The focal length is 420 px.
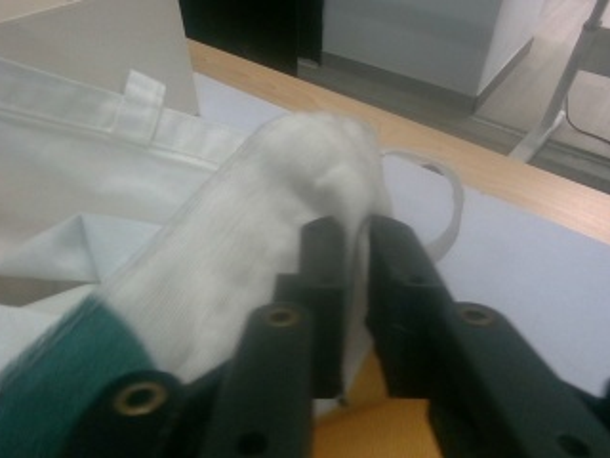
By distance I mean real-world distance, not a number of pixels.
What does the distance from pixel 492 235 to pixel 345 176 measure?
0.852 ft

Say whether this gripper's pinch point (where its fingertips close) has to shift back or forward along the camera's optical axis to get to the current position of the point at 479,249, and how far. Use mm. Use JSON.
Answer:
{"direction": "forward", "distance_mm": 214}

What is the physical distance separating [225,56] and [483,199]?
1.462 ft

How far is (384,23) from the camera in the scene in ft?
5.431

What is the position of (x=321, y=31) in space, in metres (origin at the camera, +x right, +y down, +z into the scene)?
(0.074, -0.884, 1.848)

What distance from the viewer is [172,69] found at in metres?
0.416

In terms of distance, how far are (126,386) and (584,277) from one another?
33.8cm

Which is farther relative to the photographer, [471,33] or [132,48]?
[471,33]

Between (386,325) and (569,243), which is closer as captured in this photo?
(386,325)

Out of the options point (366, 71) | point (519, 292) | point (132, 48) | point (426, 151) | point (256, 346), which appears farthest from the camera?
point (366, 71)

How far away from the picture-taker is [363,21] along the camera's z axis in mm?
1712

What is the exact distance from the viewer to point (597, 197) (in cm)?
39.3

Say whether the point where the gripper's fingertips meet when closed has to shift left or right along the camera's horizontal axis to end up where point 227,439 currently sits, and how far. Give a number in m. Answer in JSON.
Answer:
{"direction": "left", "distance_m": 0.020}

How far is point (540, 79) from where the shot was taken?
5.999 feet

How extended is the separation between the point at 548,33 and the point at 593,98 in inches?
27.38

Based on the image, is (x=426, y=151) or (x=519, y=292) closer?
(x=519, y=292)

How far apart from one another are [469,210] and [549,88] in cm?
178.8

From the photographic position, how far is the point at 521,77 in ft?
6.029

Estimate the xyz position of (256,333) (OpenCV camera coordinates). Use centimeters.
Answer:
(-0.7, 1.6, 6.5)

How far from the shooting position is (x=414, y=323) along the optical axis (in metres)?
0.074

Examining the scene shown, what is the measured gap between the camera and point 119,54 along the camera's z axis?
36.5 cm

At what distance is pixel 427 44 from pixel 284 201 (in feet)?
5.603

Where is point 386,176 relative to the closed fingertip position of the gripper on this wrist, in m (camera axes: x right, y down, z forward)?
(0.065, -0.056, 0.280)

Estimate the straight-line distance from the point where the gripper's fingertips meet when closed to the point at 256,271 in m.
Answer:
0.029

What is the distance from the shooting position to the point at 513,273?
0.308 metres

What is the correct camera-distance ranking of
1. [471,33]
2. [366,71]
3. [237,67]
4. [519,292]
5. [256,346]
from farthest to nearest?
[366,71], [471,33], [237,67], [519,292], [256,346]

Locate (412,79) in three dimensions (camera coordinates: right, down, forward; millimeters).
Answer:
(453, -628, 1722)
